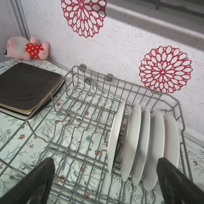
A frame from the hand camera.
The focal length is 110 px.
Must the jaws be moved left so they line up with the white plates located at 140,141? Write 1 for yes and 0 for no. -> 0
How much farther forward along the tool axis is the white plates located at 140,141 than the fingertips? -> about 102 millimetres
